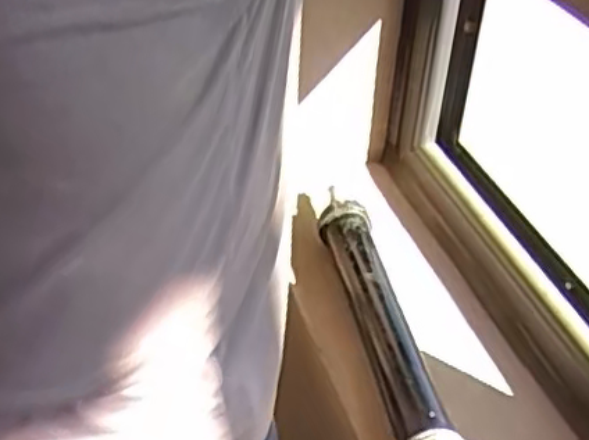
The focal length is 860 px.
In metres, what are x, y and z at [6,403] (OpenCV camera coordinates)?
(-0.199, 0.126, 0.576)

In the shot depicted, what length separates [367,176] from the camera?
123.4 centimetres

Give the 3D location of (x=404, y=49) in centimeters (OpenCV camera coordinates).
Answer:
(14.8, -22.8, 118.3)

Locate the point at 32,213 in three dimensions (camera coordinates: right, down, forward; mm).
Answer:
(-141, -4, 460)

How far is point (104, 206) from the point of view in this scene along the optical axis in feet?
1.645

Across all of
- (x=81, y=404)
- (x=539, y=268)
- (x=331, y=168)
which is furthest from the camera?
(x=331, y=168)

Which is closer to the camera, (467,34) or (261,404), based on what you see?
(261,404)

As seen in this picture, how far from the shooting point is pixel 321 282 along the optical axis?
1008 mm

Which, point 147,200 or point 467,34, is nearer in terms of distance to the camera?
point 147,200

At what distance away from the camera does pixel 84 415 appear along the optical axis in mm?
591

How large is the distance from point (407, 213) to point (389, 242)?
45 millimetres

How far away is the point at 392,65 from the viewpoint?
1.174 metres

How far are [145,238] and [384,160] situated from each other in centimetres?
73.8

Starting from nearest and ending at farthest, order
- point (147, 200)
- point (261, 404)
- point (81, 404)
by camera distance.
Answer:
point (147, 200) → point (81, 404) → point (261, 404)

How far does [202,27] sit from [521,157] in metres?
0.951

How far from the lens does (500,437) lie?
2.851ft

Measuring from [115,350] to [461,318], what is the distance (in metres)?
0.549

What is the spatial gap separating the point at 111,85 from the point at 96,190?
66 millimetres

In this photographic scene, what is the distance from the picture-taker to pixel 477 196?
1.040 meters

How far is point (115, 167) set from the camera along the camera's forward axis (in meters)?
0.489

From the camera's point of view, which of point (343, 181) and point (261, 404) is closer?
point (261, 404)

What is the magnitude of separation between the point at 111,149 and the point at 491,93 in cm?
86.3

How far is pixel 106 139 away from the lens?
0.476 meters
